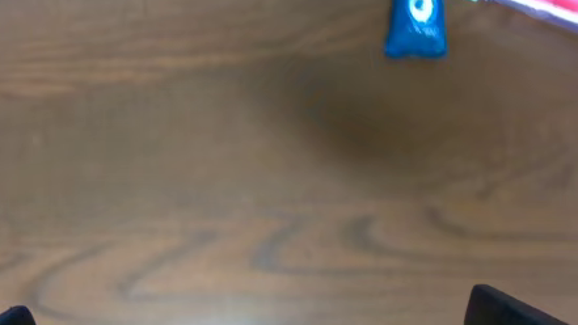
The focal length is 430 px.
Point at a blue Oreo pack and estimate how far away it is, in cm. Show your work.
Position in the image: (418, 29)
Edges: (393, 0), (442, 0)
Apparent size = 442 - 393 = 49 px
Real size ≈ 4.6 cm
Distance = focal length · real size / apparent size = 430 · 4.6 / 49 = 40.4 cm
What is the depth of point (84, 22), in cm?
50.1
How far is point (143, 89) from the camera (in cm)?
47.1
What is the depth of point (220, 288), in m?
0.41
